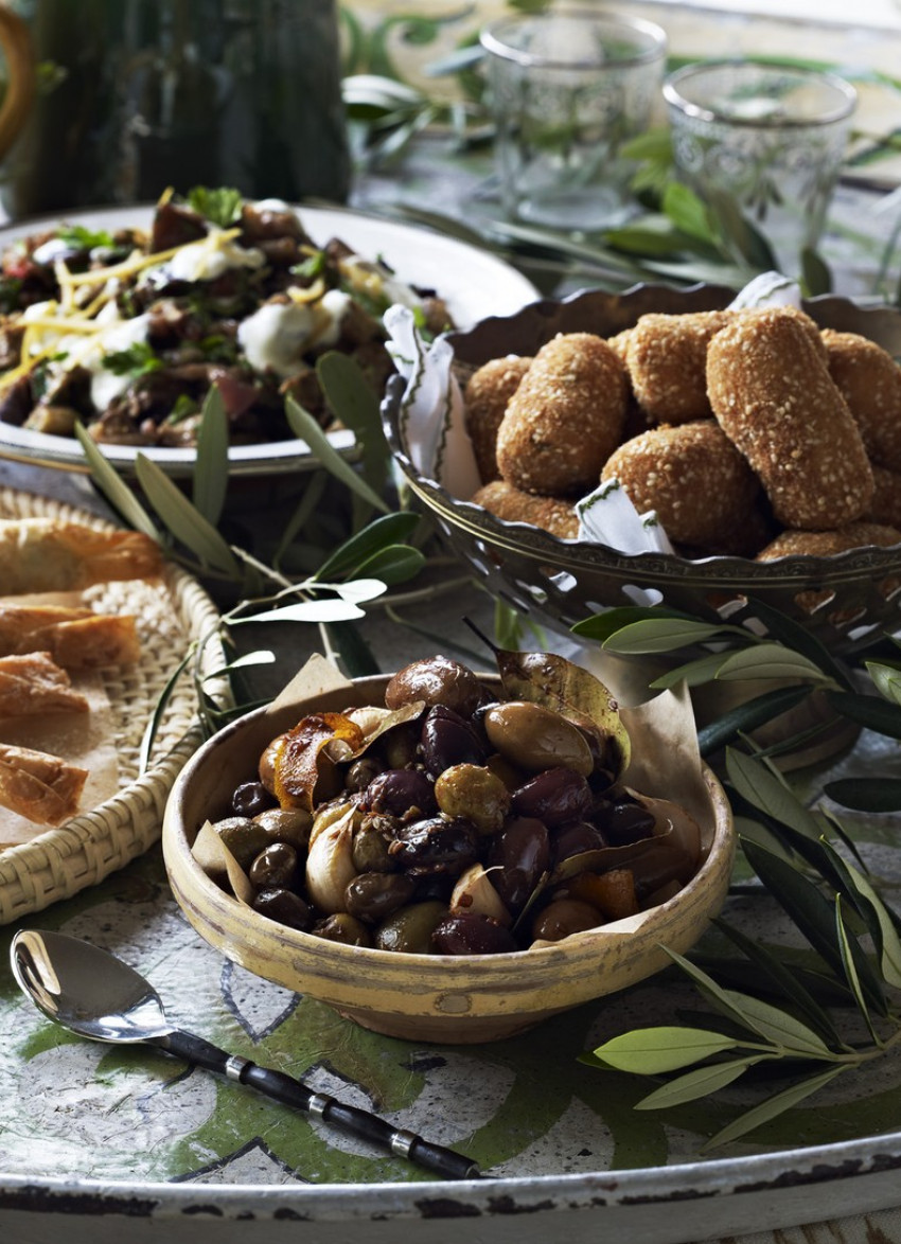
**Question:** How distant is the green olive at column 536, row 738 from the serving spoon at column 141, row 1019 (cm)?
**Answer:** Measured in 3D, the distance from the serving spoon at column 141, row 1019 to the green olive at column 536, row 738 is 13.4 centimetres.

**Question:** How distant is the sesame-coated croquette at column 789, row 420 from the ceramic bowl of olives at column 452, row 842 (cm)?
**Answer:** Measured in 3D, the distance from the ceramic bowl of olives at column 452, row 842 to the sesame-coated croquette at column 789, row 420 is 18.9 centimetres.

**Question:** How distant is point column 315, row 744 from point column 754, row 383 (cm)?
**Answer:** Measured in 3D, the distance from point column 754, row 383 to point column 315, row 744 is 18.2 centimetres.

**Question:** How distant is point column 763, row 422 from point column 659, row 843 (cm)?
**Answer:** Measured in 3D, the distance from point column 659, row 843 to point column 763, row 422 is 15.6 centimetres.

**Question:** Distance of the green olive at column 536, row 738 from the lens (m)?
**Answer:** From the lens, the green olive at column 536, row 738 is about 0.635 metres away.

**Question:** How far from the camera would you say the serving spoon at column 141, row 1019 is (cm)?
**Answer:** The serving spoon at column 141, row 1019 has a depth from the camera of 64.1 centimetres.

